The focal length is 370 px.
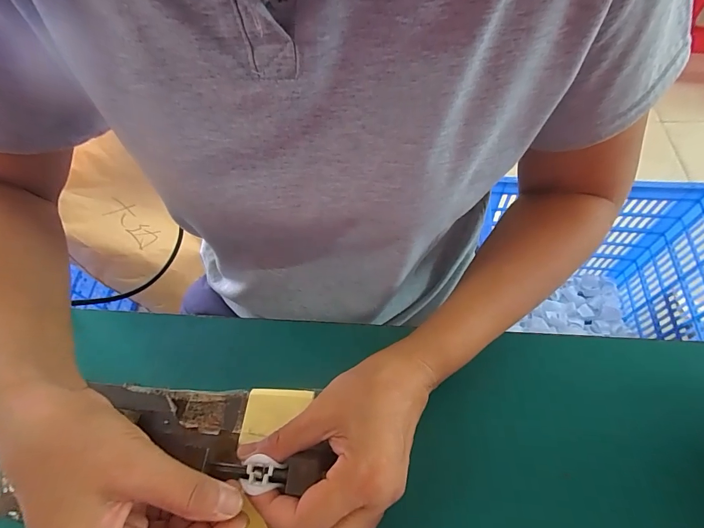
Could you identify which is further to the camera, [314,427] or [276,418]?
[276,418]

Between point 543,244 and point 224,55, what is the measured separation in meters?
0.25

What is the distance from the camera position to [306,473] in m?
0.22

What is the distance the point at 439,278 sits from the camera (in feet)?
1.27

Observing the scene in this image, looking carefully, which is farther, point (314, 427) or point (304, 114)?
point (314, 427)

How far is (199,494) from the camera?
0.638 feet

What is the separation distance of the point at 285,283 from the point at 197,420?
139mm

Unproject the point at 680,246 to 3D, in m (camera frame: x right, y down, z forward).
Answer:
(0.704, -0.038, 0.798)

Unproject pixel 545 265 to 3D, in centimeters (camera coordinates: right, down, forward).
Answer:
(14.5, 0.1, 28.0)

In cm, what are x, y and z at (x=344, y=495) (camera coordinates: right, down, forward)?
(-0.4, 12.3, 19.8)

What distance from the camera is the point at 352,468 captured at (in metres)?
0.20

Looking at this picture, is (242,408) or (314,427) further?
(242,408)

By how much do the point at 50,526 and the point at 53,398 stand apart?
5.5cm

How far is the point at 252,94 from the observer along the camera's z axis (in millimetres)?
195

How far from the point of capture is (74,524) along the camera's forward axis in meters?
0.17

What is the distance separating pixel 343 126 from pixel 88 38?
0.14 m

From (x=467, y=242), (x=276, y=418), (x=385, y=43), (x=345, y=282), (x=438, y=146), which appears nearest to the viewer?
(x=385, y=43)

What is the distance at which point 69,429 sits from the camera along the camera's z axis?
17.8 centimetres

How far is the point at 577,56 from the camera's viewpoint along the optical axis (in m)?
0.20

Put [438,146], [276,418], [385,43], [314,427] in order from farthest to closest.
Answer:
[276,418], [314,427], [438,146], [385,43]

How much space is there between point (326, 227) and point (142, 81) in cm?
12.9

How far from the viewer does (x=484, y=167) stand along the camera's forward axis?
0.749 feet

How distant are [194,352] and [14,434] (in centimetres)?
16.1
